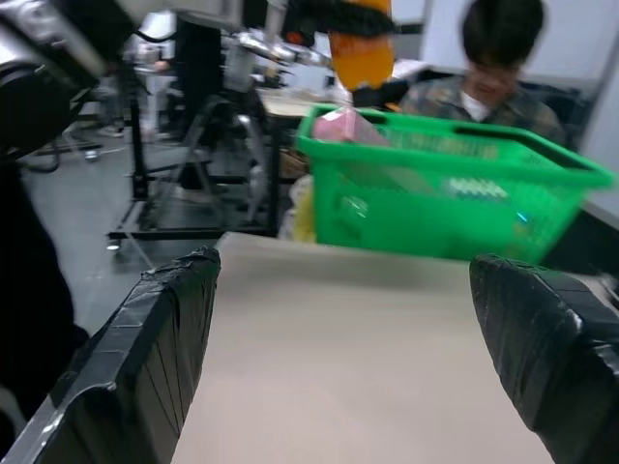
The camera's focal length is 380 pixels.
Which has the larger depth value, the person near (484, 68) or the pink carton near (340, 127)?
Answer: The person.
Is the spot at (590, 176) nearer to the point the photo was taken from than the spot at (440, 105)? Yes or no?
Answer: Yes.
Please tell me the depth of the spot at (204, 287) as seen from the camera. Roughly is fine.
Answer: Around 4 in.
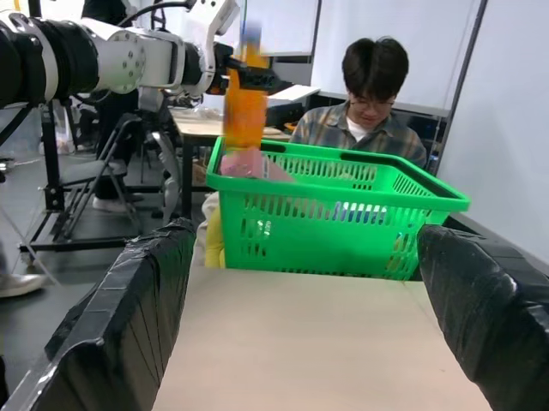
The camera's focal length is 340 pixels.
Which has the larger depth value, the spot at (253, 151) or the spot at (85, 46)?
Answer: The spot at (253, 151).
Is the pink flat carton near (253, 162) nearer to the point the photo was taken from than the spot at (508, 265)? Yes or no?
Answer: No.
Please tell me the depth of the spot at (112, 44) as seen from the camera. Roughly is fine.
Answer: Around 13 in.
